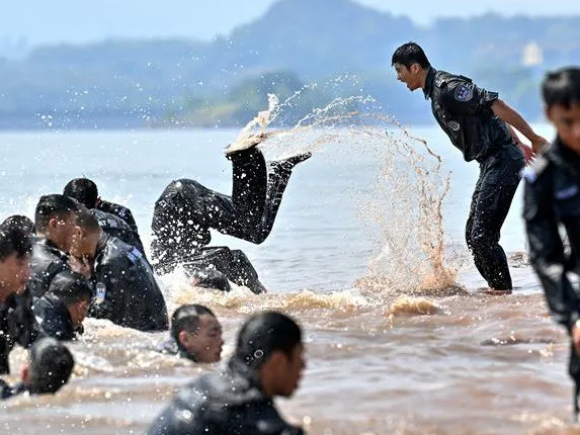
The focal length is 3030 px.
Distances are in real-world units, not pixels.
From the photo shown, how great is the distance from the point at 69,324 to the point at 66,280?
30 centimetres

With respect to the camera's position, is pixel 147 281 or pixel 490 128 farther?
pixel 490 128

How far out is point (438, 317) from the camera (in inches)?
896

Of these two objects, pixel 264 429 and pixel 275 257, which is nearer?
pixel 264 429

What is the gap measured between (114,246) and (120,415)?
4.50m

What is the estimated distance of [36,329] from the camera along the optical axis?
56.9 ft

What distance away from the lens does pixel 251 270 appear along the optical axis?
2676cm

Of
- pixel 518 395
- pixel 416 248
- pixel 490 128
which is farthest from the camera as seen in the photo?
pixel 416 248

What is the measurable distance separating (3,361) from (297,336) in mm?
5298

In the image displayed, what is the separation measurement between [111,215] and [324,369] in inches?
159

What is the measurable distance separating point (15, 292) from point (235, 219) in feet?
32.3

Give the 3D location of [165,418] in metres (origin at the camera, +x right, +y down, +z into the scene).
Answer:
(-0.51, 0.82, 12.42)

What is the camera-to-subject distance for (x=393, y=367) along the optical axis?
736 inches

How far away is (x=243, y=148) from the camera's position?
26.3m

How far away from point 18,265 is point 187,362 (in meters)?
1.89

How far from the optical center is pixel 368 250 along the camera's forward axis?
38534mm

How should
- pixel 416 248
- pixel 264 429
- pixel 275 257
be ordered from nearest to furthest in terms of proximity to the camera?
pixel 264 429 < pixel 416 248 < pixel 275 257

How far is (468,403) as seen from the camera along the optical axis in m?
16.0

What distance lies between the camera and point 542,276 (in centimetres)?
1258

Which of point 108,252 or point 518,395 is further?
point 108,252

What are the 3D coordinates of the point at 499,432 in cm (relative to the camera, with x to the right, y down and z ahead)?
(95, 98, 1373)

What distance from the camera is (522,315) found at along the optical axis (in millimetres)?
22520

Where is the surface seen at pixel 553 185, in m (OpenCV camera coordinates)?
(1.07, -0.13, 12.37)
